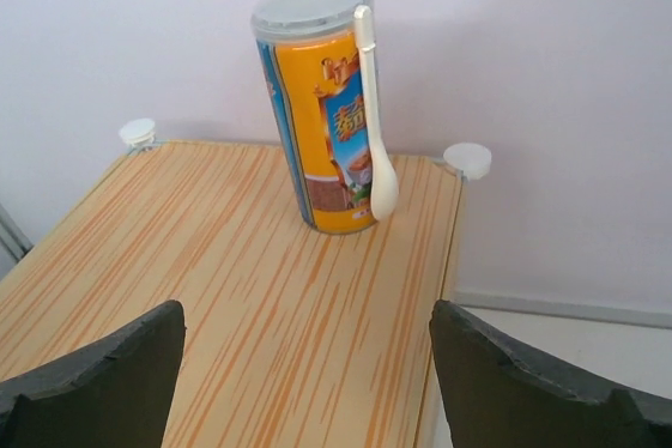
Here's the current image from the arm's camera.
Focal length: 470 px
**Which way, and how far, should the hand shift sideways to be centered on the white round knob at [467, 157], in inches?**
right 4.8 in

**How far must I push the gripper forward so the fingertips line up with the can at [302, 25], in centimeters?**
15.6 cm

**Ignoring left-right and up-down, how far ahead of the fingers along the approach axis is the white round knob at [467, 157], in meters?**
0.204 m

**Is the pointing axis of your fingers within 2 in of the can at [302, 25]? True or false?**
true

